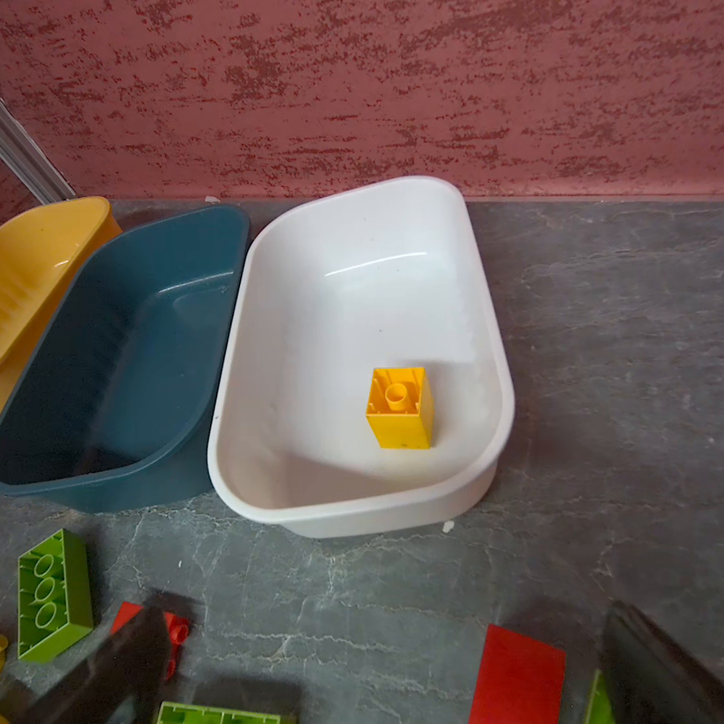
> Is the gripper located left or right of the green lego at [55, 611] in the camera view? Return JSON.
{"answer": "right"}
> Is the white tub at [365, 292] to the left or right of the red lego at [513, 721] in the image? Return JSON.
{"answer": "left"}
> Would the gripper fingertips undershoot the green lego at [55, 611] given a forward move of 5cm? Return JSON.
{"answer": true}
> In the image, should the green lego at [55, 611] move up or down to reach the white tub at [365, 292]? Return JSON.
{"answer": "up"}
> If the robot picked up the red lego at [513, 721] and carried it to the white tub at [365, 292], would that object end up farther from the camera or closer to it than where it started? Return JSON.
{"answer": "farther"}
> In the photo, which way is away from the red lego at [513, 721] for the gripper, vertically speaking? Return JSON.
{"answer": "up"}
